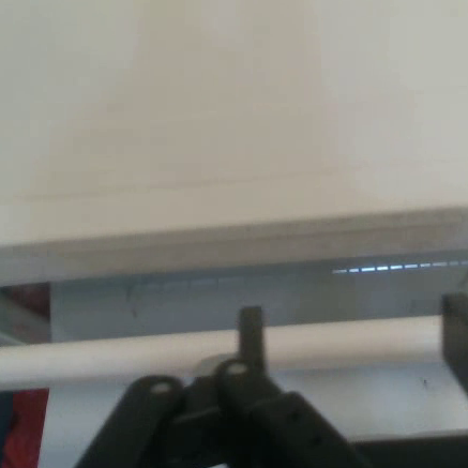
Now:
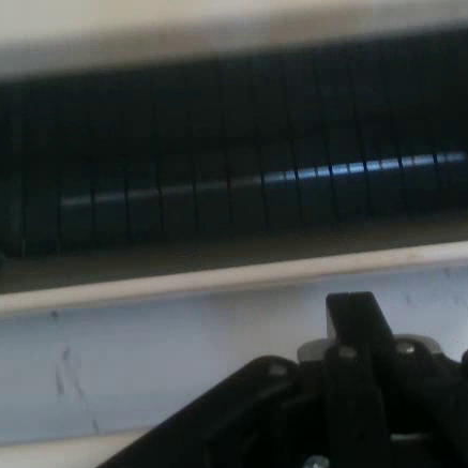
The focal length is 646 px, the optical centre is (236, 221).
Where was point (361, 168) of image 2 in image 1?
[384, 270]
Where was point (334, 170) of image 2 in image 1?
[361, 271]
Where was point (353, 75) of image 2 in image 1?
hidden
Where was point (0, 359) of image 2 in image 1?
[76, 419]
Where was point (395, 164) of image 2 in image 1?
[413, 267]
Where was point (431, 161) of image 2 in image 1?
[444, 266]
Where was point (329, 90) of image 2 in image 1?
hidden
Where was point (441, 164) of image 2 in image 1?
[453, 269]
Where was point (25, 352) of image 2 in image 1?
[97, 415]
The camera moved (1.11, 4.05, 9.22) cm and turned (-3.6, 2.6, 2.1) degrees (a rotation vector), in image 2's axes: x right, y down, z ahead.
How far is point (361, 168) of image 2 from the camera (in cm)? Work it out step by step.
Same point in image 1: (384, 270)
Lens distortion: small
Without the rotation = (384, 270) rotated by (3.6, -2.6, -2.1) degrees = (354, 224)
Parallax in y = 224 - 168 = 56 px
Pixels from centre = 224 - 221 = 3 px
Depth = (focal length * move down - pixels from centre * move ahead) / parallax = (646 * 4.05 - 3 * 9.22) / 56 = (2616.3 - 27.66) / 56 = 2588.64 / 56 = 46.2 cm
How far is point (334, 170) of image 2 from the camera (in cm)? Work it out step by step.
Same point in image 1: (361, 271)
Lens distortion: small
Without the rotation = (361, 271) rotated by (3.6, -2.6, -2.1) degrees = (332, 226)
Parallax in y = 226 - 170 = 56 px
Pixels from centre = 226 - 221 = 5 px
Depth = (focal length * move down - pixels from centre * move ahead) / parallax = (646 * 4.05 - 5 * 9.22) / 56 = (2616.3 - 46.1) / 56 = 2570.2 / 56 = 45.9 cm
